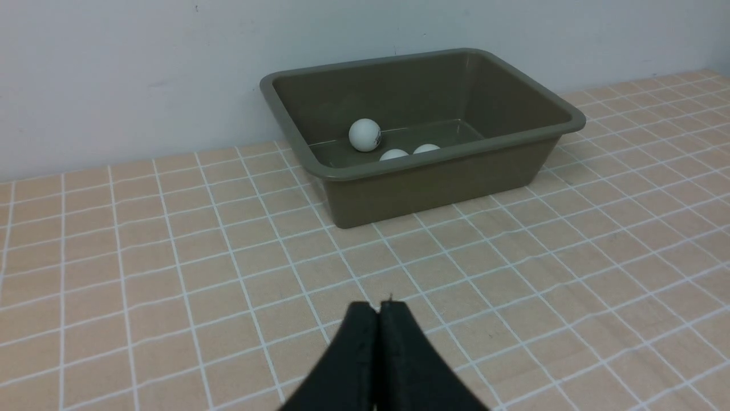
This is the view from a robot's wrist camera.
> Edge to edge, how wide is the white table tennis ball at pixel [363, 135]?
Something like 3.9 centimetres.
